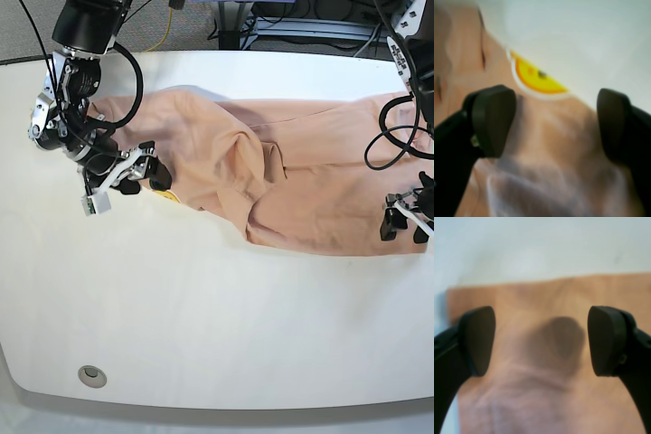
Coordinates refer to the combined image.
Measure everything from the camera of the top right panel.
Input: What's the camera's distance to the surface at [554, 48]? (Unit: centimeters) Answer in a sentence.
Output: The camera sees the surface at [554, 48] at a depth of 17.0 cm.
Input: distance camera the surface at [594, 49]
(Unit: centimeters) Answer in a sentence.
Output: The surface at [594, 49] appears at a camera distance of 14.9 cm.
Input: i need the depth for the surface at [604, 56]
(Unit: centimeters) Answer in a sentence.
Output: The estimated depth of the surface at [604, 56] from the camera is 14.4 cm.
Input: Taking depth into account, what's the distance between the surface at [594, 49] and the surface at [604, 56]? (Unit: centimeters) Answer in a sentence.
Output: Taking depth into account, the surface at [594, 49] and the surface at [604, 56] are 1.3 cm apart.
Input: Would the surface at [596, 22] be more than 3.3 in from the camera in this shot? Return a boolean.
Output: true
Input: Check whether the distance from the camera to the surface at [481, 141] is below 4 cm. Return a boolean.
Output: false
